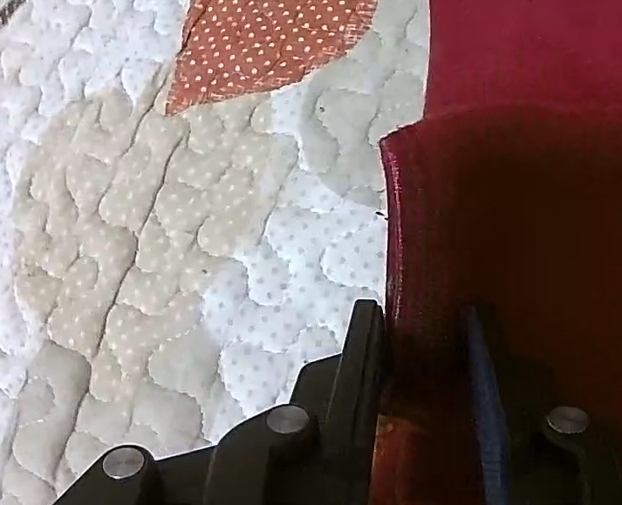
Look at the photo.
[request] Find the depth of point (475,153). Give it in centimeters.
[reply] Approximately 12.0 centimetres.
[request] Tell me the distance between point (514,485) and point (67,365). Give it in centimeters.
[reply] Approximately 14.8 centimetres.
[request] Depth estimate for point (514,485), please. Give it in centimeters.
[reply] Approximately 6.8 centimetres.
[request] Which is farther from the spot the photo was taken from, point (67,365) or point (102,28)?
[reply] Point (102,28).
